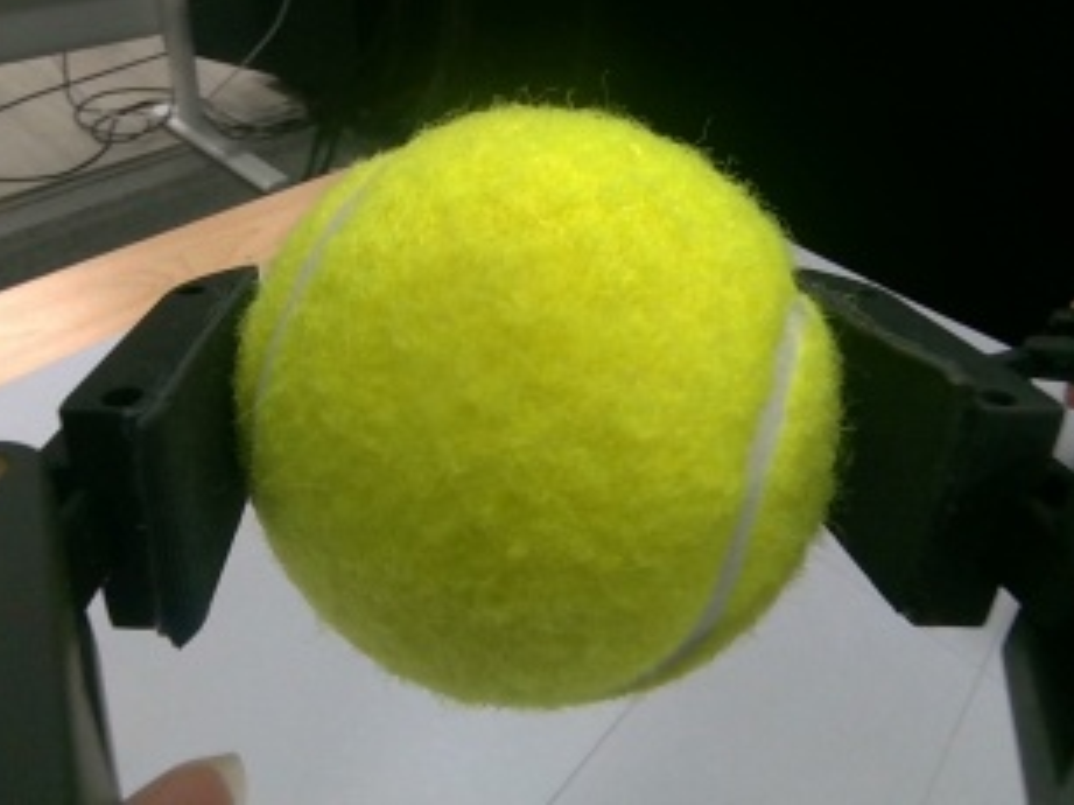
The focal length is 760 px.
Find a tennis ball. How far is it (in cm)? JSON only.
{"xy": [537, 376], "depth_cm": 7.4}
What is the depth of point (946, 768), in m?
0.27
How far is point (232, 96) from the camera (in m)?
2.14
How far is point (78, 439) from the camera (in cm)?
7.6
